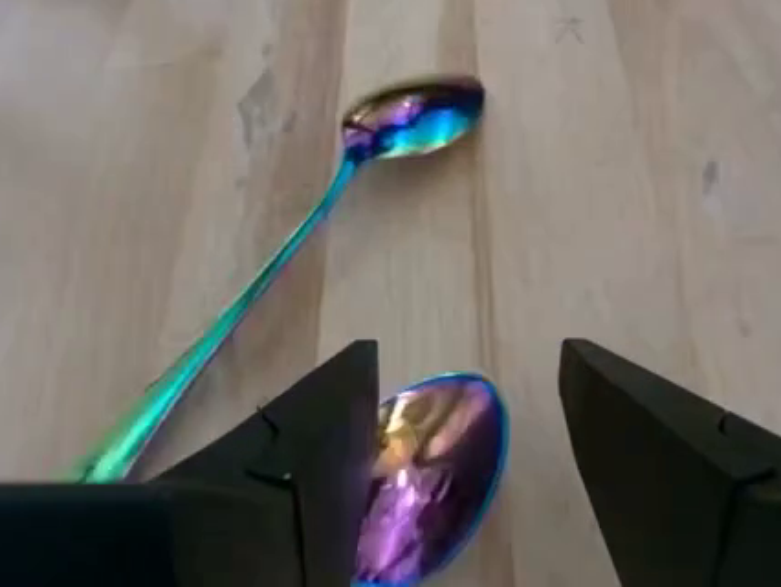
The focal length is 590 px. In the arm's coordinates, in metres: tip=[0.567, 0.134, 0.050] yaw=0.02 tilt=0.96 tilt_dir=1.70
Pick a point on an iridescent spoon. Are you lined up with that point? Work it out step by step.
Iridescent spoon: at (437, 461)
Spot straight below the gripper: (482, 428)
Gap right in the picture: about -0.008 m
Gap up in the picture: about -0.013 m
Picture right, in the arm's axes = (cos(yaw), sin(yaw)) = (cos(0.02), sin(0.02)) = (1.000, 0.020)
Picture up, in the arm's axes = (-sin(yaw), cos(yaw)) = (-0.020, 1.000)
Move = gap right * picture right + gap up * picture up = -0.008 * (1.000, 0.020) + (-0.013) * (-0.020, 1.000) = (-0.008, -0.013) m
Target = tip + move = (0.567, 0.134) + (-0.008, -0.013) = (0.559, 0.121) m
Distance to move = sqrt((-0.008)^2 + (-0.013)^2) = 0.015 m
Lined up (within 0.02 m)? 0.015 < 0.02, so yes
